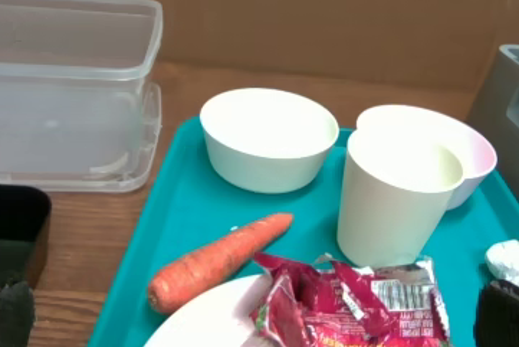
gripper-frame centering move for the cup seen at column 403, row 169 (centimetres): right: 10.7; down: 10.0
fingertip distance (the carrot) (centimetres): 19.7
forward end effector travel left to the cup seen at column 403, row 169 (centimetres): 22.0
